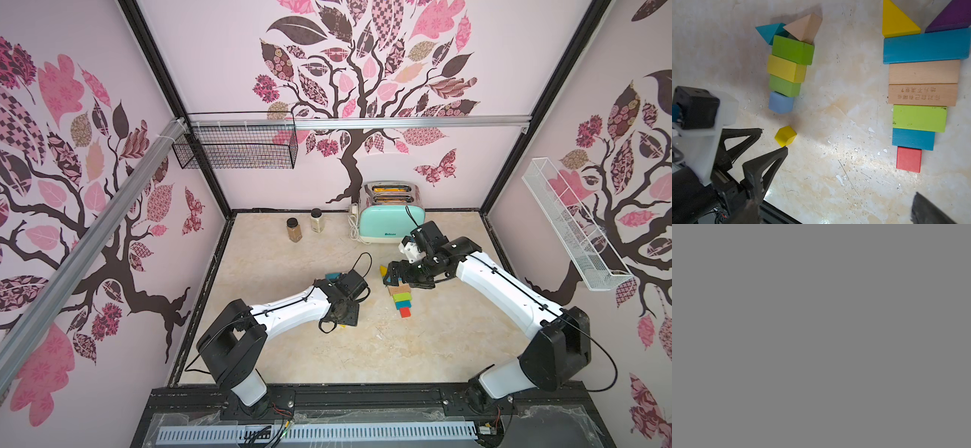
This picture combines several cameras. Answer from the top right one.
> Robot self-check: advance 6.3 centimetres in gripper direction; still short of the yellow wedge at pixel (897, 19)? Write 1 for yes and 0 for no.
1
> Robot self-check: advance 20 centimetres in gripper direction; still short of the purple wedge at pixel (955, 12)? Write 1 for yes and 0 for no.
0
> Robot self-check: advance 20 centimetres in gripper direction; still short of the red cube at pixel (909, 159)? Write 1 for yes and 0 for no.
0
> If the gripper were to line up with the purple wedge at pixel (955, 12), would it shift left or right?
Right
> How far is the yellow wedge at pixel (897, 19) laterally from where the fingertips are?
68 millimetres to the right
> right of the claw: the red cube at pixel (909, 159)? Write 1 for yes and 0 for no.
1
